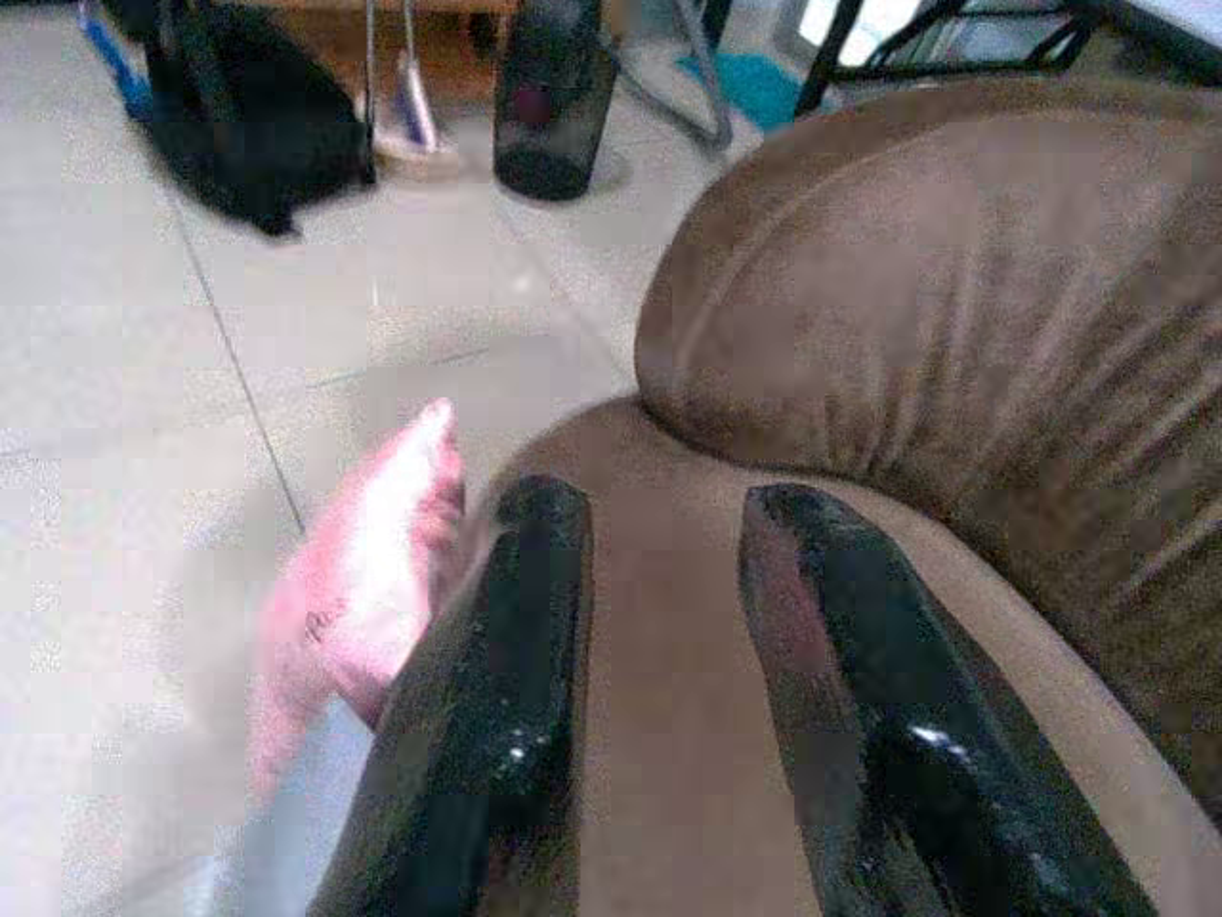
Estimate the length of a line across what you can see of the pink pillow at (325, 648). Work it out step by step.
Physical size ≈ 38.8 cm
Opposite edges: (252, 776), (454, 425)
Size in pixels = √((454 - 252)² + (776 - 425)²) = 405 px
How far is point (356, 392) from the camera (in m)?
1.111
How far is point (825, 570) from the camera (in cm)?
7.4
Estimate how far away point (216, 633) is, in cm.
85.8
